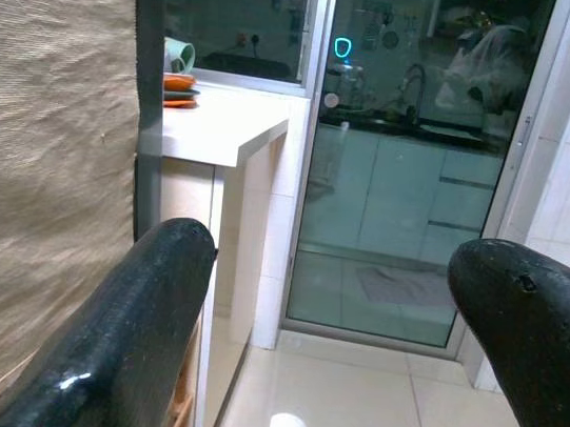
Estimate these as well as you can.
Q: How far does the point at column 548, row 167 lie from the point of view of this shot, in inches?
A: Roughly 38.2in.
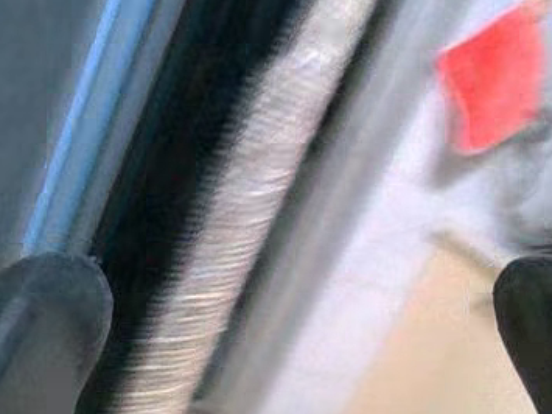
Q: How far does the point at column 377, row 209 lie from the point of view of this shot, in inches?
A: Roughly 42.6in.
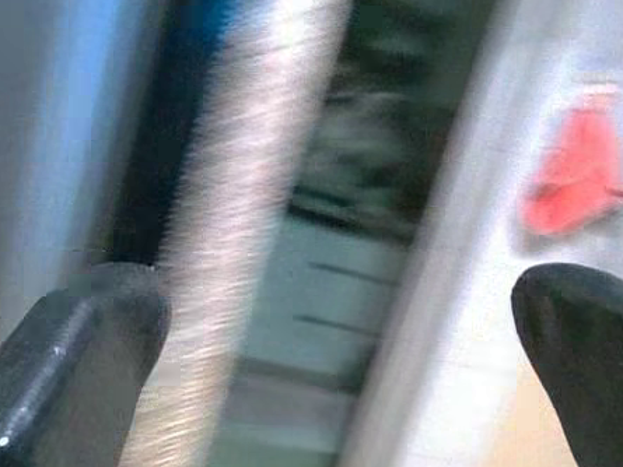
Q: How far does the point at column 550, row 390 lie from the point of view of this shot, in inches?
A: Roughly 3.7in.
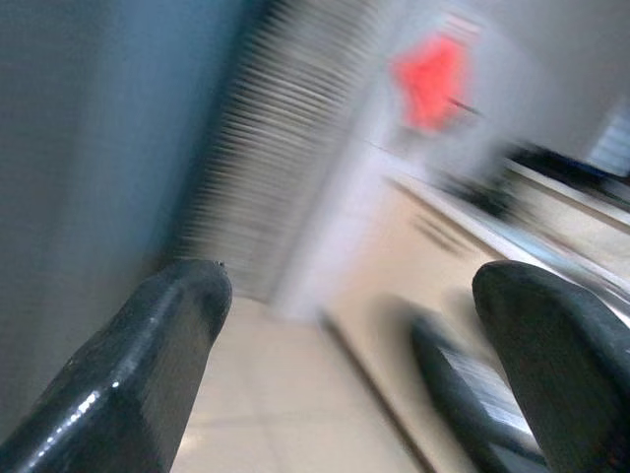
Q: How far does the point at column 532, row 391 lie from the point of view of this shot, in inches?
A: Roughly 2.9in.
